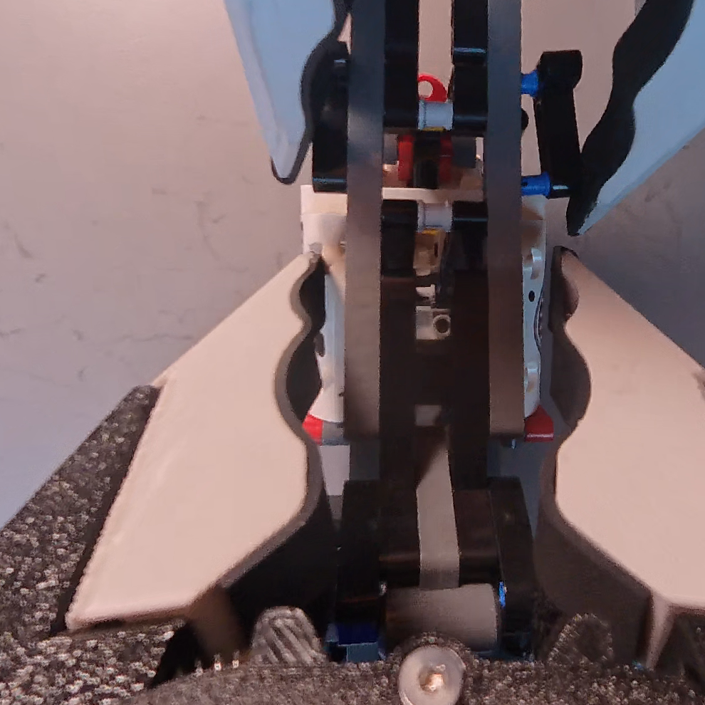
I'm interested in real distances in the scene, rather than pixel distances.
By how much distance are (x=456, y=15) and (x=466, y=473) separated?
10.3 cm

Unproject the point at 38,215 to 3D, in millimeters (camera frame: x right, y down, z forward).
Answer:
(-99, -46, 204)

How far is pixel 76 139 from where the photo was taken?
7.97 inches

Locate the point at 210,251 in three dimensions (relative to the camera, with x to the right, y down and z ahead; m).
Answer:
(-0.045, -0.035, 0.201)

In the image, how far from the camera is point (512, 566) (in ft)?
0.372

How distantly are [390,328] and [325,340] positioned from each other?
2.0 cm

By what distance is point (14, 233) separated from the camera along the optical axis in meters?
0.205

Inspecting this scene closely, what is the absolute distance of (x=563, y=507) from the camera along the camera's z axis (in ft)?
0.232

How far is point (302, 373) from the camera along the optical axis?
0.343 feet

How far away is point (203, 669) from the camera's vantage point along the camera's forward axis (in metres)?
0.069

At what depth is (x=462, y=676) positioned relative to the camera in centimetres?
5.4

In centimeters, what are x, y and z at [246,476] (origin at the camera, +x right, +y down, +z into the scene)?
(-1.3, 1.6, 8.2)

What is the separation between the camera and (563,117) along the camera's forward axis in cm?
12.4

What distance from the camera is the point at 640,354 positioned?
93mm
